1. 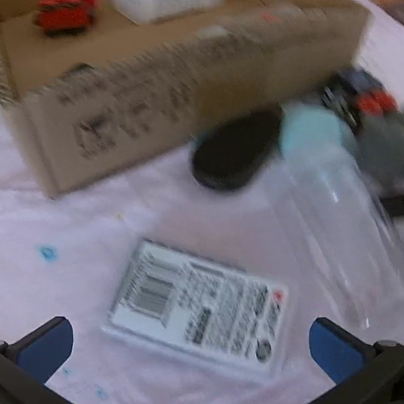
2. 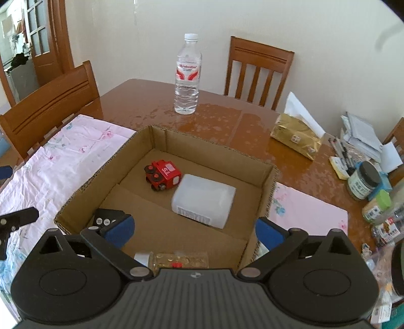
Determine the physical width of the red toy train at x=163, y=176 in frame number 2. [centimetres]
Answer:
Just about 6.1 cm.
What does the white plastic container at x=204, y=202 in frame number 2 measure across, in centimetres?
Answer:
Somewhere near 8.4 cm.
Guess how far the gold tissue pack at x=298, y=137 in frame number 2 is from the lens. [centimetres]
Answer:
40.4 cm from the camera.
